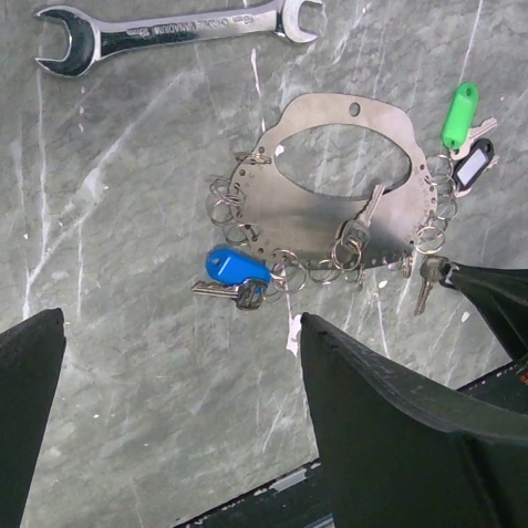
To center on the silver plate at (297,217), the arm must translate right.
The fingertips would draw level with the blue-tagged key at (231,267) after a forward move of 12 cm.
From the fingertips, the distance to the green tag comes to 31 cm.
